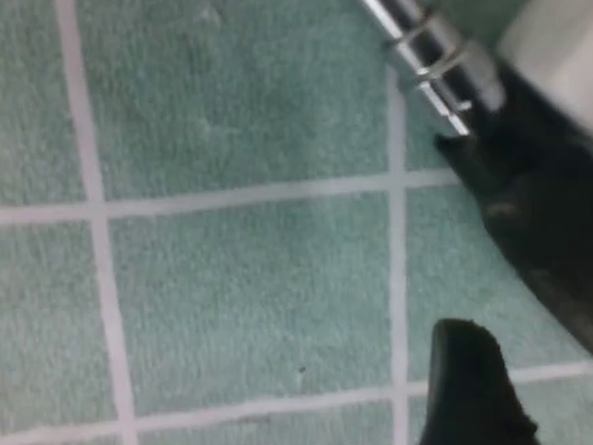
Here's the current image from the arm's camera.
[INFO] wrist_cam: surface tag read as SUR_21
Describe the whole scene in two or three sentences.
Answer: A close-up view shows a green surface crossed by white lines that form large squares. At the upper right are a shiny metal part, a blurry dark shape and part of a white object. Another dark shape pokes in from the bottom edge, towards the right.
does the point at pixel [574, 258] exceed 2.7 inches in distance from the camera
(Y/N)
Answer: Y
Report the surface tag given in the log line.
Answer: The tag is SUR_21.
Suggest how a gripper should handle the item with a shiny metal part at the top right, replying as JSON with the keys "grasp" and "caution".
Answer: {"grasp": "Approach slowly and close gently across its narrow width", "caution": "The metal is smooth and may slip, so check the hold before lifting"}
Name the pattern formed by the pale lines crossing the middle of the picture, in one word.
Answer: Grid
